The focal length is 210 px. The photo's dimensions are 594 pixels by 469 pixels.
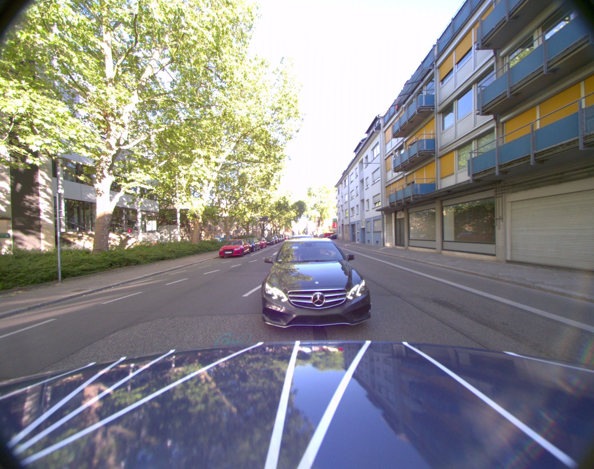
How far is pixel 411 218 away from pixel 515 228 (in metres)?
8.38

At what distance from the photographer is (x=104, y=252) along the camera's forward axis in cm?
995

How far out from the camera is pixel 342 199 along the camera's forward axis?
44.0 meters

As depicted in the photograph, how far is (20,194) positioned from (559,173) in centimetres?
2602

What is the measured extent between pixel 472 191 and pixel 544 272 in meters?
4.58

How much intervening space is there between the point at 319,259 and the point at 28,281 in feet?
31.0

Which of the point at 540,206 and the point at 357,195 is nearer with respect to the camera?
the point at 540,206

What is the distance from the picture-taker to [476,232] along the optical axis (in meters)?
16.7

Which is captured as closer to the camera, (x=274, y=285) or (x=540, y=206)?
(x=274, y=285)

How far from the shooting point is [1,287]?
20.6 ft

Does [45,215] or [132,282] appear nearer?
[132,282]

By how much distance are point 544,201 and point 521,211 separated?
2.85 feet

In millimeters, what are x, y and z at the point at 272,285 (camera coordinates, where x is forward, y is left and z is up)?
(3525, 430, -828)

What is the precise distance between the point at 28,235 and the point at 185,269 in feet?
33.9

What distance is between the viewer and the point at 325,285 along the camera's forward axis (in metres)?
3.42

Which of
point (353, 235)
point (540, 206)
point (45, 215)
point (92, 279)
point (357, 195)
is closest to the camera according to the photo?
point (540, 206)

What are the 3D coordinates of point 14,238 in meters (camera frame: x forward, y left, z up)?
(12.21, 16.62, -0.09)

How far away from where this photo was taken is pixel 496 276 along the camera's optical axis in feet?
23.9

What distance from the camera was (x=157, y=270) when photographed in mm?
11024

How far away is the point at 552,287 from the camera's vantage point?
5.80 meters

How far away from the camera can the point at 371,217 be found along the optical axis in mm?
25413

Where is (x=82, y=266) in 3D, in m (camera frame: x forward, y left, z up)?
(8.67, 8.96, -1.23)

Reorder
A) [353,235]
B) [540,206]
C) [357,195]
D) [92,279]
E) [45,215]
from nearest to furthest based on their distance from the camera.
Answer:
[540,206] → [92,279] → [45,215] → [357,195] → [353,235]
